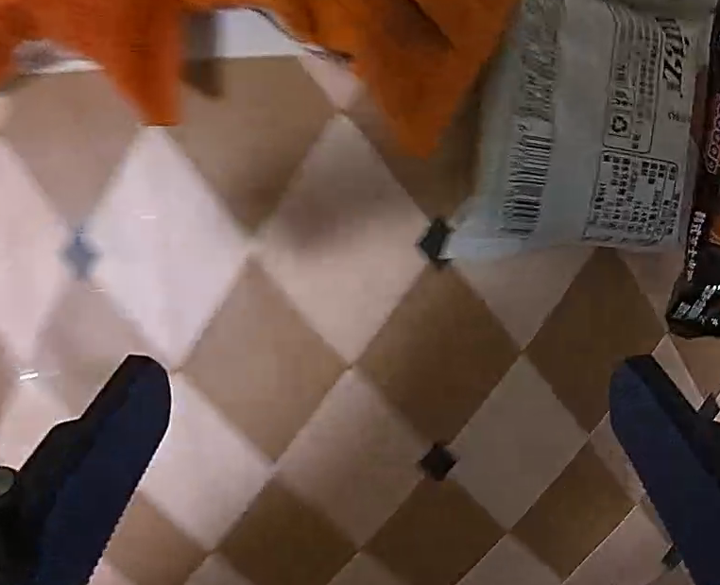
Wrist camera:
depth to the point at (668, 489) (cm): 8
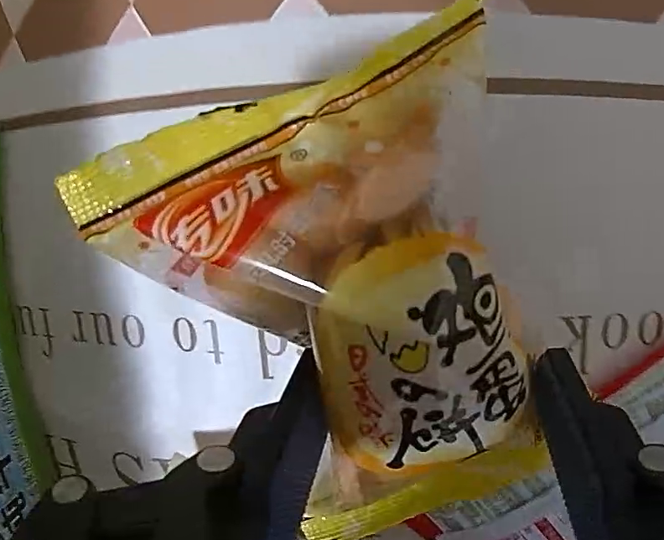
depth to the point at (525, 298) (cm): 14
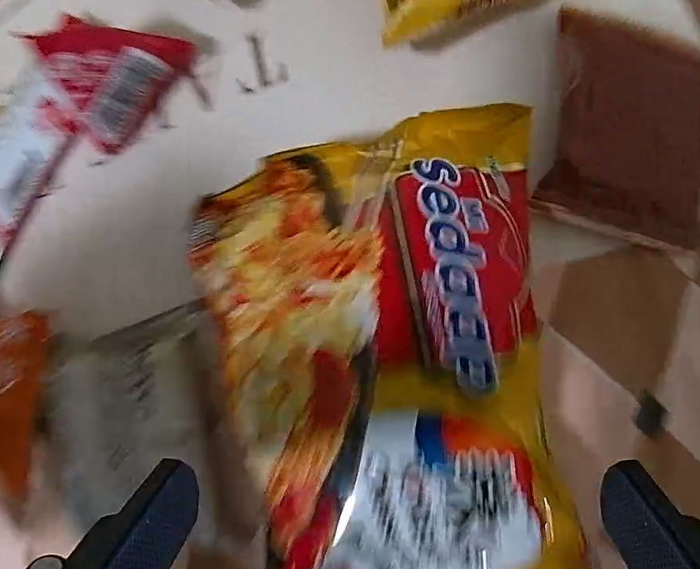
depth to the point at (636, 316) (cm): 14
